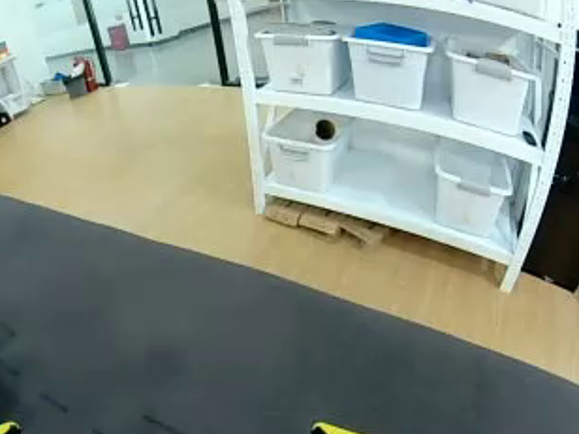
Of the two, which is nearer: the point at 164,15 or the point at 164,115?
the point at 164,115

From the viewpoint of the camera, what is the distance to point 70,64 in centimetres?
369.0

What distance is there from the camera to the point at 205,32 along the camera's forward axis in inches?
126.37

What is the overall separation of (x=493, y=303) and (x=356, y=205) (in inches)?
24.91

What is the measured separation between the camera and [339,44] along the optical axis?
1298 millimetres

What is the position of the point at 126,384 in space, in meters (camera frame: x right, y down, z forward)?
(-0.128, 0.134, 0.280)

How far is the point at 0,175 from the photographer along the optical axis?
7.545 feet

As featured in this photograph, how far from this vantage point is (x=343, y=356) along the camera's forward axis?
309 mm

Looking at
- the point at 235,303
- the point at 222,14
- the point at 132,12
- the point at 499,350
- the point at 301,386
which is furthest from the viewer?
the point at 132,12

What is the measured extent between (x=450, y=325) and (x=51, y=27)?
4477mm

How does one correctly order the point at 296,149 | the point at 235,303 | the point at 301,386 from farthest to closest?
the point at 296,149
the point at 235,303
the point at 301,386

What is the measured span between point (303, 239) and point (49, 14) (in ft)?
12.68

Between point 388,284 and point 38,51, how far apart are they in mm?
4299

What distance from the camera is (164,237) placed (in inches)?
63.89

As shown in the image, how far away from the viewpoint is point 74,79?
11.288 ft

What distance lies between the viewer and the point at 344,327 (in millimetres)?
334

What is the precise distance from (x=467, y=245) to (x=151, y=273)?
1.26m

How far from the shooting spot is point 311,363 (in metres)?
0.30

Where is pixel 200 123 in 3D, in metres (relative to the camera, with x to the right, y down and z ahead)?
(-0.592, -0.670, 2.694)

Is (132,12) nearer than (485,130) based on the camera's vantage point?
No

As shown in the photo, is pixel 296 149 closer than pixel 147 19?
Yes

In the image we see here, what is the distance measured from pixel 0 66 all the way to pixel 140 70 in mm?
1461

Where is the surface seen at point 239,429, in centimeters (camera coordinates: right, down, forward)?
(-3.0, 15.1, 25.4)
